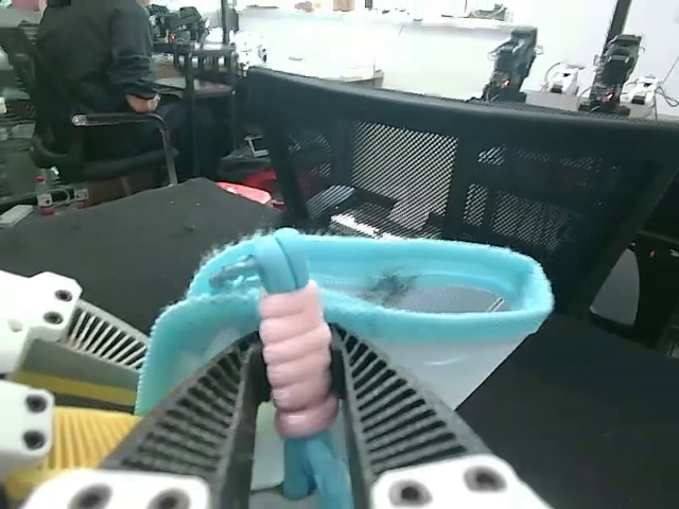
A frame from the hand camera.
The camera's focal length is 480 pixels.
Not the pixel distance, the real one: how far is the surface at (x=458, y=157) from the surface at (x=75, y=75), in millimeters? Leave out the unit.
1332

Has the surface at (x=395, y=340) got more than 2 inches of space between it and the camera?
yes

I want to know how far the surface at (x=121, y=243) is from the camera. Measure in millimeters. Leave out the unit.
589

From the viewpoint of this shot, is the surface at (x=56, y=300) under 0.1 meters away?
no

